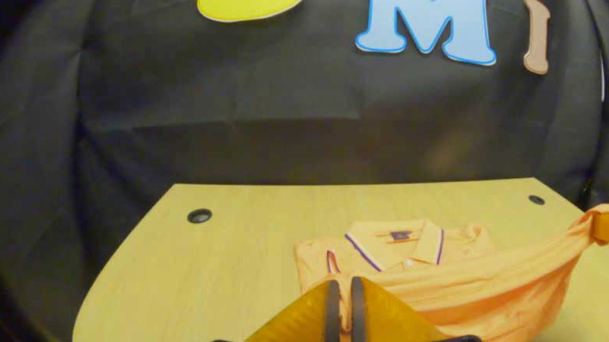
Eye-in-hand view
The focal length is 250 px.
The surface at (252, 206) is how far from the desk seen at (197, 272)?

22.2 centimetres.

What distance separates the desk seen at (197, 272) from the camera?

34.9 centimetres.

I'd like the distance from the camera to the surface at (317, 225).

47.0 centimetres.

What's the depth of the surface at (307, 156) in this frame?

60.2 centimetres.

So how far away from us is the surface at (543, 205) in this picture?

43.0 centimetres.

how far the surface at (543, 205) from the surface at (231, 45)

94.0 centimetres.

Depth of the surface at (252, 206) from the viewer?

53.7 centimetres.

The surface at (231, 45) vs the surface at (453, 153): is the first one farther from the camera? (yes/no)

No.

